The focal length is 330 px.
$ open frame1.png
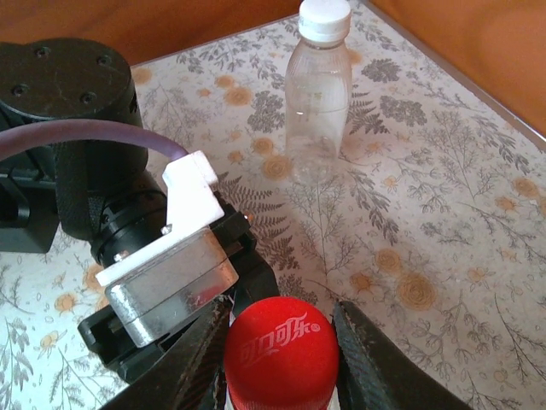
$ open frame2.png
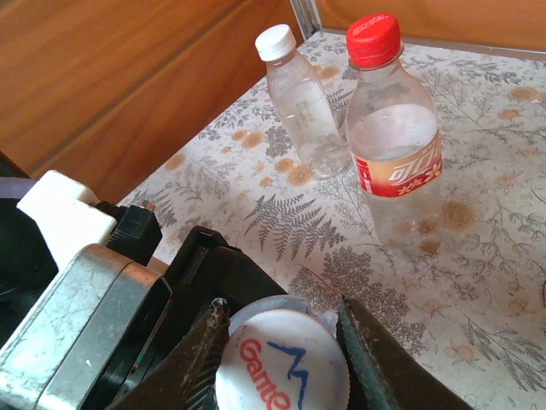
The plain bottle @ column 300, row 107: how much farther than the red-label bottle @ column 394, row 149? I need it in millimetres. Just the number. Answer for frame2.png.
153

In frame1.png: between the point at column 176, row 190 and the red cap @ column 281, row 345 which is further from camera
point at column 176, row 190

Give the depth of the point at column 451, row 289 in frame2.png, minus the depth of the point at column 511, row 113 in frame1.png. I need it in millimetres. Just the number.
-156

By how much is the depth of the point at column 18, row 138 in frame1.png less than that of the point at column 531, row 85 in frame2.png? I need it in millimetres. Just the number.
322

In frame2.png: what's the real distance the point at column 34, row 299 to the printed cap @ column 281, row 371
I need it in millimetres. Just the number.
145

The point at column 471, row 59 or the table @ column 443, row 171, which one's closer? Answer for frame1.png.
table @ column 443, row 171

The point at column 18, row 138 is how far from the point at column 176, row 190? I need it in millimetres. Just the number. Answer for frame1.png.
53

